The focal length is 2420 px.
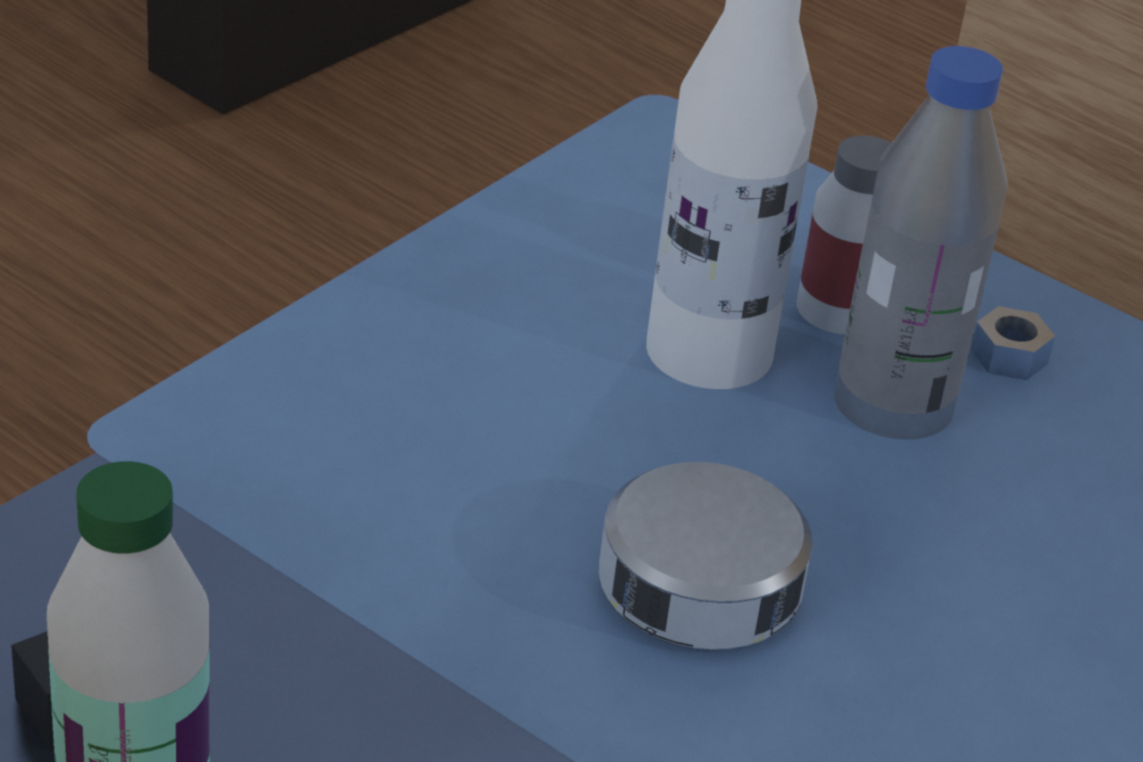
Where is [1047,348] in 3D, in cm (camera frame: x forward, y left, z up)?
(113.8, -22.4, 1.5)

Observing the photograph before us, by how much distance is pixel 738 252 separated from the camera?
1065 mm

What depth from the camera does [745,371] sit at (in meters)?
1.110

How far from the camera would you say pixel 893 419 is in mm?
1088

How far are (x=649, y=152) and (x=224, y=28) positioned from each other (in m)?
1.260

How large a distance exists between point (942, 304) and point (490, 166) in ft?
4.791

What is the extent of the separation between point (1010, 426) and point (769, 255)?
0.142 m

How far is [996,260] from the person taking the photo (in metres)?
1.217

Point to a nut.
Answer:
(1013, 343)

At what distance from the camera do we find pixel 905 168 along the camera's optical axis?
102.2 cm

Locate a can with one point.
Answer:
(704, 556)

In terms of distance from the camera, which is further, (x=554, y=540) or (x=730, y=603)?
(x=554, y=540)

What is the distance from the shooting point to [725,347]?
109.7 centimetres

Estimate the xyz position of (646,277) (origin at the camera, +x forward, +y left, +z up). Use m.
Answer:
(1.177, -0.036, 0.051)

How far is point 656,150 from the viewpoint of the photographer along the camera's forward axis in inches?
50.00

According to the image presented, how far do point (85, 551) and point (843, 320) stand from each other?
0.481 metres

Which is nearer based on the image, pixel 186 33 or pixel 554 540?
pixel 554 540

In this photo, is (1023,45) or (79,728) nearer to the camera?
(79,728)

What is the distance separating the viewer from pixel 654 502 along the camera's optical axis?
989mm
